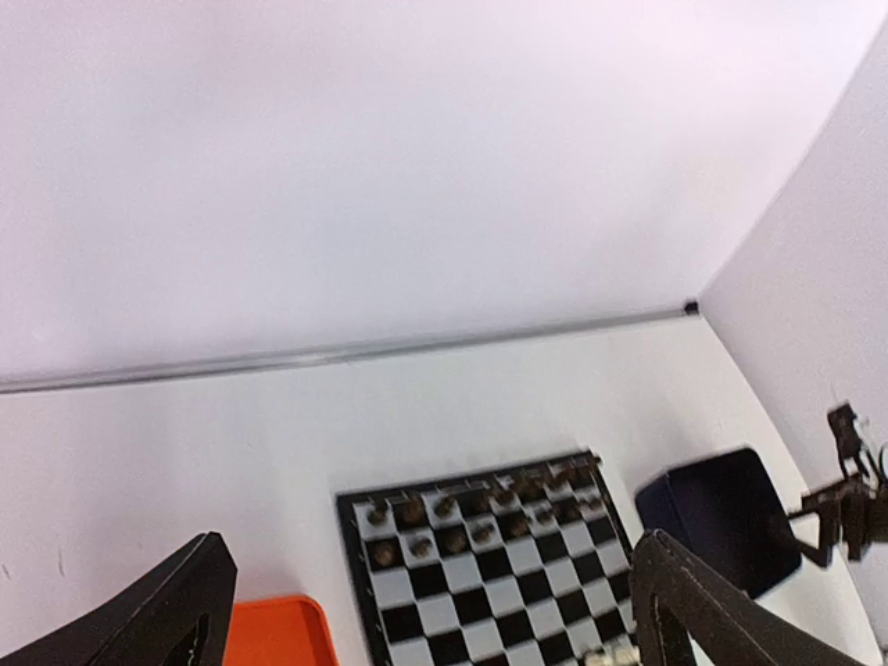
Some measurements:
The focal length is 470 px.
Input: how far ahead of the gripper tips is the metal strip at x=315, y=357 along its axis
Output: 394 mm
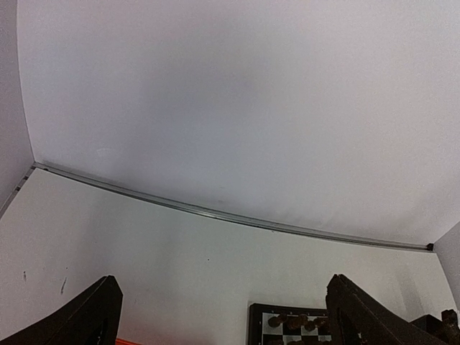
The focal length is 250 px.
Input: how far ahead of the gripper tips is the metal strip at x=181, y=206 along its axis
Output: 310 mm
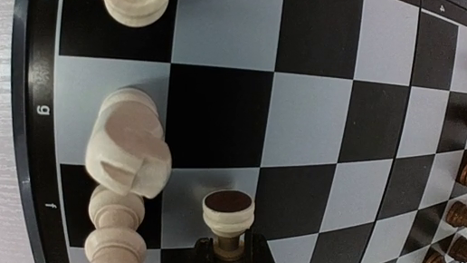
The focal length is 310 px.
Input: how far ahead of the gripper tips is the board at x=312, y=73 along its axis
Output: 31 mm
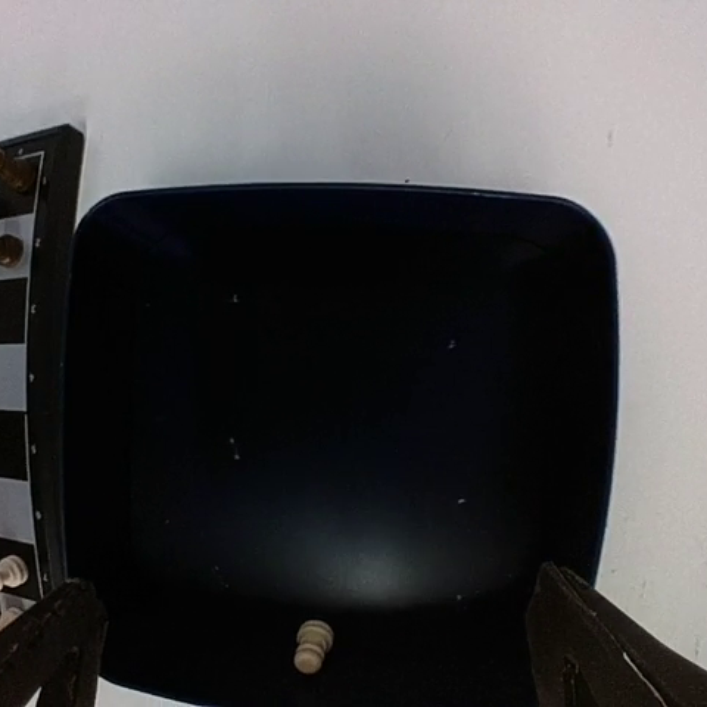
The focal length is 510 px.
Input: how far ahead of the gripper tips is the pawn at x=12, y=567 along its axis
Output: 74 mm
